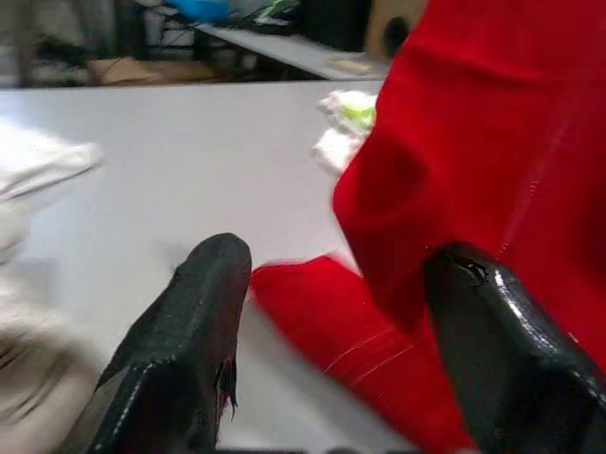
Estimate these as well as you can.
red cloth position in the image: (492, 142)
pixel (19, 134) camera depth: 41.1 centimeters.
